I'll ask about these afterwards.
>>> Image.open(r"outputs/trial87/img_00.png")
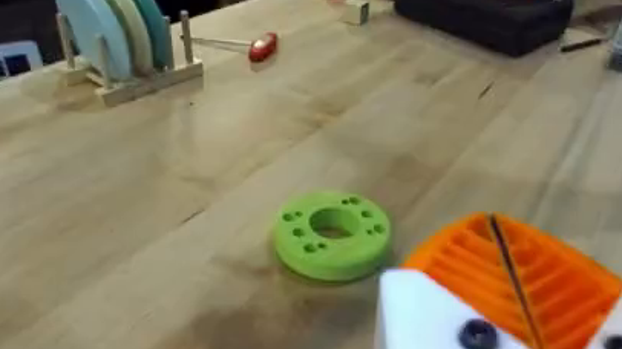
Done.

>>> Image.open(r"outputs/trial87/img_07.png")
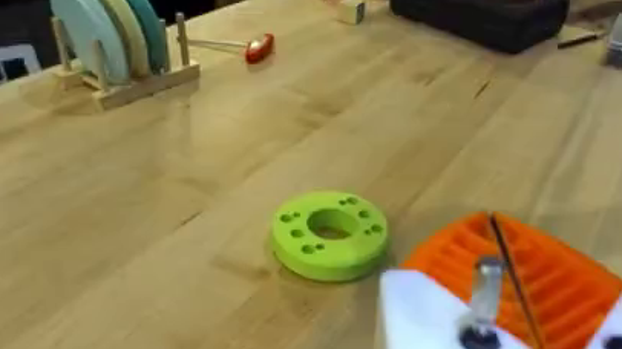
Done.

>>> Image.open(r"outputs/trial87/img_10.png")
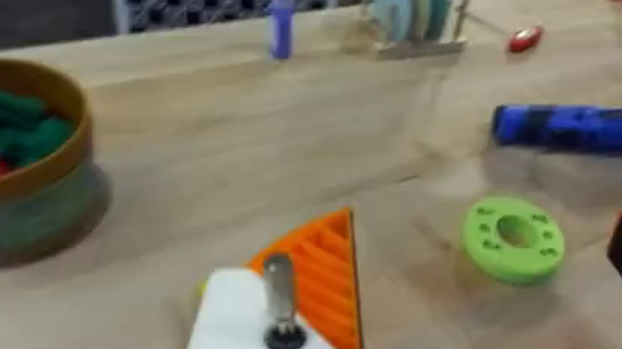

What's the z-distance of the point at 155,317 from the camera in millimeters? around 413 millimetres
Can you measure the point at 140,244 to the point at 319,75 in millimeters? around 295 millimetres
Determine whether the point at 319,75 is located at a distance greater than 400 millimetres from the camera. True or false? true
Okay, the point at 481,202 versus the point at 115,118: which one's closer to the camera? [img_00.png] the point at 481,202
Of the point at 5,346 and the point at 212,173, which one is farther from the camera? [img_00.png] the point at 212,173
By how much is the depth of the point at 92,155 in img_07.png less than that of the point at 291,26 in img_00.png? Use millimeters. 303 millimetres
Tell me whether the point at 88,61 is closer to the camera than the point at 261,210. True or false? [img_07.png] false
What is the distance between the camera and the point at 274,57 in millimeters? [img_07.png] around 732 millimetres
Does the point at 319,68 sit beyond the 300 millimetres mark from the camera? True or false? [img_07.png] true
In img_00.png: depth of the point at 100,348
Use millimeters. around 343 millimetres
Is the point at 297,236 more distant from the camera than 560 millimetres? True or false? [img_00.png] false
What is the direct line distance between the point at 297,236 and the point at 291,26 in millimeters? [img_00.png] around 488 millimetres
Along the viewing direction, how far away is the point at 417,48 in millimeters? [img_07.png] around 786 millimetres
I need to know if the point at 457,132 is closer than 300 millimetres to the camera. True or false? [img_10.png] false
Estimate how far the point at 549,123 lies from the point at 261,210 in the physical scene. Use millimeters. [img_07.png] around 355 millimetres
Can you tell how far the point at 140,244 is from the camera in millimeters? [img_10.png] around 460 millimetres
